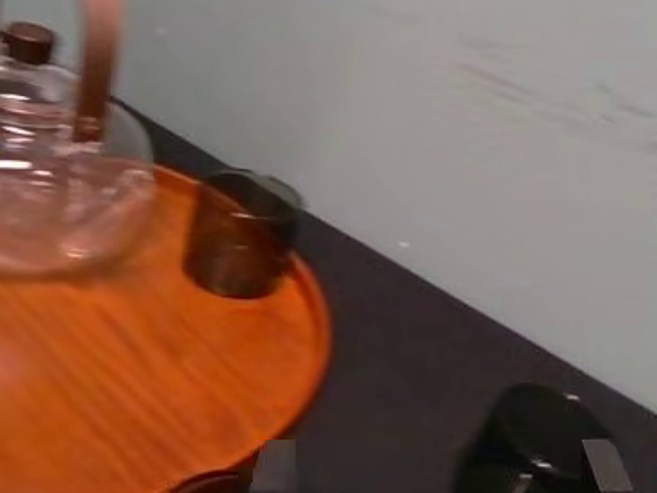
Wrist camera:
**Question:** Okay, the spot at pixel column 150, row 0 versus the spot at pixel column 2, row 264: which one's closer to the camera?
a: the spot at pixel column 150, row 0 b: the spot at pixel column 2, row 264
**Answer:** b

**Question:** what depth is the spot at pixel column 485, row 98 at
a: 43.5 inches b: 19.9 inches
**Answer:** b

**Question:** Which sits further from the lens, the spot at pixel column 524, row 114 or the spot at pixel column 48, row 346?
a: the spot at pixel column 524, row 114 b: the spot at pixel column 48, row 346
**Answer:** a

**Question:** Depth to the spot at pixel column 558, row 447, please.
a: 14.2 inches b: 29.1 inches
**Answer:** a

